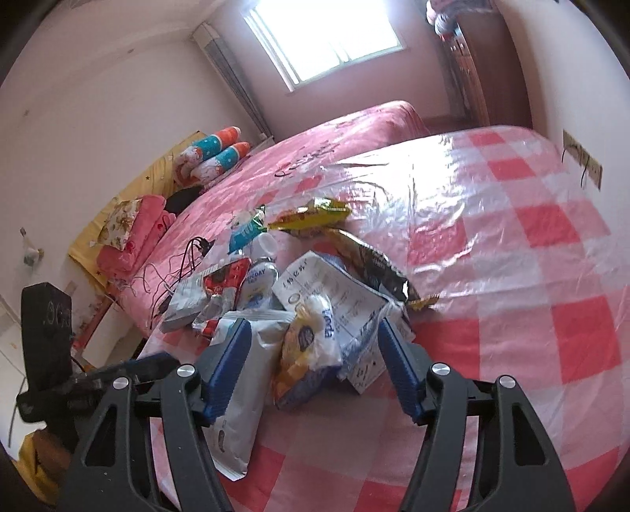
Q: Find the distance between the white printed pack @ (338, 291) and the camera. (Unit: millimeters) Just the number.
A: 176
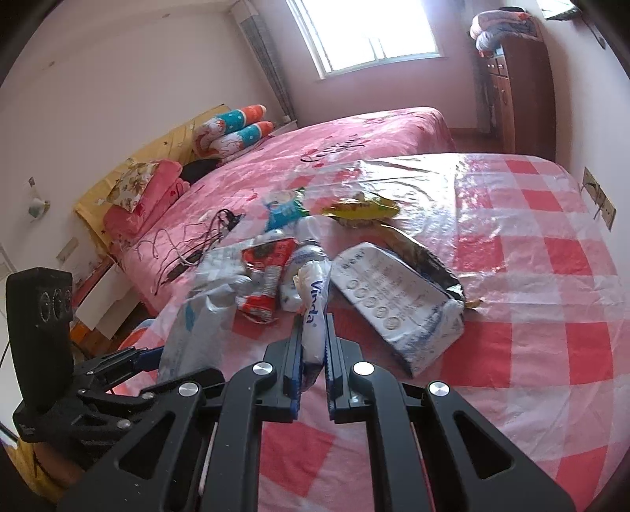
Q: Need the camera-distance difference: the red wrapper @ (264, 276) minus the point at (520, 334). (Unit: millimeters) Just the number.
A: 128
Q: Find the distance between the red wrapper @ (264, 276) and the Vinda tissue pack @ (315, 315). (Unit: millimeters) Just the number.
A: 169
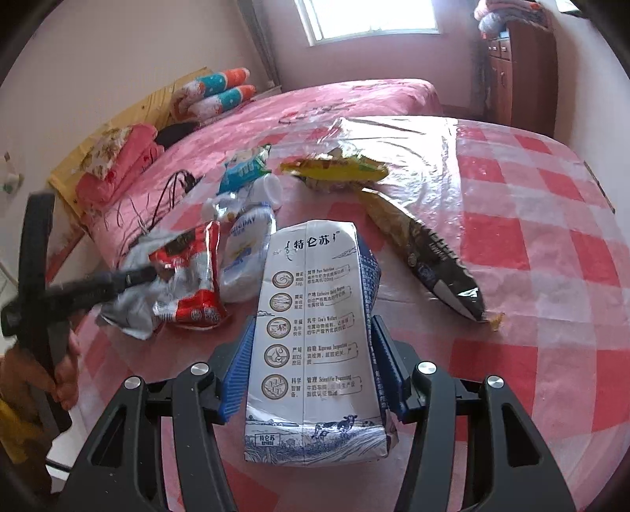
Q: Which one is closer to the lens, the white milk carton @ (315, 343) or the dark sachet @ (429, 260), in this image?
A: white milk carton
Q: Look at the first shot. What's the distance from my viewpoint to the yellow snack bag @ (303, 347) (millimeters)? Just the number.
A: 140
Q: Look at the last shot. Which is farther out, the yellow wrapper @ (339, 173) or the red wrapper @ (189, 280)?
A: yellow wrapper
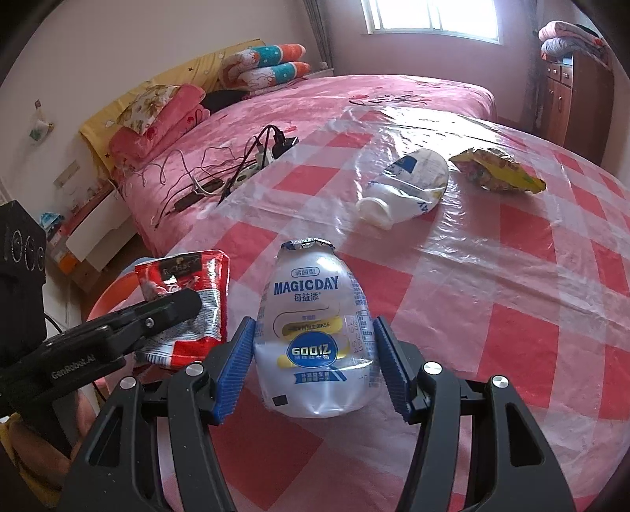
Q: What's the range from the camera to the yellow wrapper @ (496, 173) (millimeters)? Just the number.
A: 159
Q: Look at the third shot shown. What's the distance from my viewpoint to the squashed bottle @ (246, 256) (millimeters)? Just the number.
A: 172
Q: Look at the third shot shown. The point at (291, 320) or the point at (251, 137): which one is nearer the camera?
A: point at (291, 320)
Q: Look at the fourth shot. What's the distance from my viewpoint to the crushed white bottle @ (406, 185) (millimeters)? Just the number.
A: 181
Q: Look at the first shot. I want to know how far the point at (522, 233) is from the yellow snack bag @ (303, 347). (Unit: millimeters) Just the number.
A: 199
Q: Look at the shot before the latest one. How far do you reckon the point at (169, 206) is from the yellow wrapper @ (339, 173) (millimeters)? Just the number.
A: 637
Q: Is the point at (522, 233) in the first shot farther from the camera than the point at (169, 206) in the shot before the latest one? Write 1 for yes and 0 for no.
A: 0
